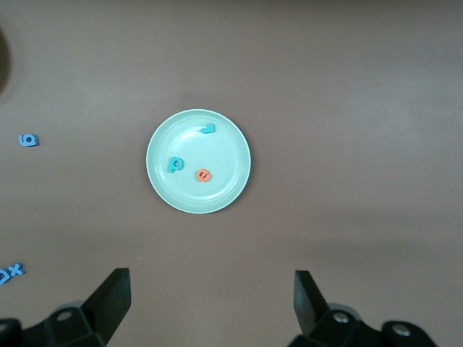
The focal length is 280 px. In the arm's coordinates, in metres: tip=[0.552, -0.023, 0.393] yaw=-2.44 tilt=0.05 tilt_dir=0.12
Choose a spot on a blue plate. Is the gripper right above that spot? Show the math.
Blue plate: pixel (198, 155)
Going straight down, the gripper lands at: (234, 188)
Error right in the picture ≈ -0.070 m
Error up in the picture ≈ 0.063 m
Picture right, in the arm's axes = (cos(yaw), sin(yaw)) = (cos(-2.44), sin(-2.44)) = (-0.764, -0.645)
Picture up, in the arm's axes = (-sin(yaw), cos(yaw)) = (0.645, -0.764)
Move = error right × picture right + error up × picture up = -0.070 × (-0.764, -0.645) + 0.063 × (0.645, -0.764) = (0.094, -0.003) m
Target = tip + move = (0.552, -0.023) + (0.094, -0.003) = (0.646, -0.026) m
Distance to move = √(0.094² + (-0.003)²) = 0.094 m
Lined up (within 0.02 m)? 0.094 ≥ 0.02, so no
